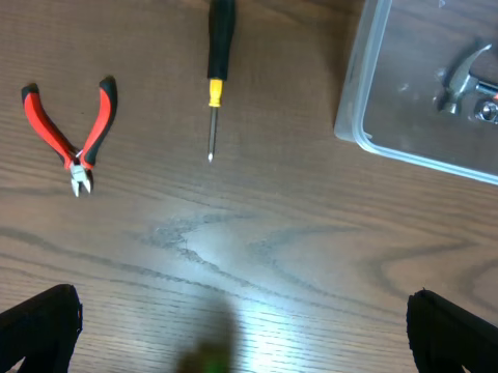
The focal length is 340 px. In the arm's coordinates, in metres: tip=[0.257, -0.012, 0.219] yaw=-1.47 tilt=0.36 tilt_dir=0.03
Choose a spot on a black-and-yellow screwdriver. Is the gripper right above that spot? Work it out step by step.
Black-and-yellow screwdriver: pixel (220, 35)
Spot straight below the gripper: (238, 198)
Offset right in the picture ~ -0.016 m
Offset up in the picture ~ 0.148 m
Picture right, in the arm's axes = (cos(yaw), sin(yaw)) = (cos(-1.47), sin(-1.47)) = (0.101, -0.995)
Picture up, in the arm's axes = (-sin(yaw), cos(yaw)) = (0.995, 0.101)
Move = offset right * picture right + offset up * picture up = -0.016 * (0.101, -0.995) + 0.148 * (0.995, 0.101) = (0.146, 0.031) m
New position = tip + move = (0.257, -0.012) + (0.146, 0.031) = (0.403, 0.019) m
Distance to move = sqrt(0.146**2 + 0.031**2) = 0.149 m
Lined up (within 0.02 m)? 0.149 >= 0.02, so no
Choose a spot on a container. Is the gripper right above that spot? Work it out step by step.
Container: pixel (419, 34)
Spot straight below the gripper: (238, 198)
Offset right in the picture ~ 0.166 m
Offset up in the picture ~ 0.155 m
Picture right, in the arm's axes = (cos(yaw), sin(yaw)) = (cos(-1.47), sin(-1.47)) = (0.101, -0.995)
Picture up, in the arm's axes = (-sin(yaw), cos(yaw)) = (0.995, 0.101)
Move = offset right * picture right + offset up * picture up = 0.166 * (0.101, -0.995) + 0.155 * (0.995, 0.101) = (0.171, -0.150) m
New position = tip + move = (0.257, -0.012) + (0.171, -0.150) = (0.428, -0.162) m
Distance to move = sqrt(0.171**2 + (-0.150)**2) = 0.227 m
Lined up (within 0.02 m)? 0.227 >= 0.02, so no
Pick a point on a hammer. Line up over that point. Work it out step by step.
Hammer: pixel (465, 83)
Spot straight below the gripper: (238, 198)
Offset right in the picture ~ 0.212 m
Offset up in the picture ~ 0.111 m
Picture right, in the arm's axes = (cos(yaw), sin(yaw)) = (cos(-1.47), sin(-1.47)) = (0.101, -0.995)
Picture up, in the arm's axes = (-sin(yaw), cos(yaw)) = (0.995, 0.101)
Move = offset right * picture right + offset up * picture up = 0.212 * (0.101, -0.995) + 0.111 * (0.995, 0.101) = (0.132, -0.200) m
New position = tip + move = (0.257, -0.012) + (0.132, -0.200) = (0.389, -0.212) m
Distance to move = sqrt(0.132**2 + (-0.200)**2) = 0.240 m
Lined up to begin with (within 0.02 m)? 0.240 >= 0.02, so no
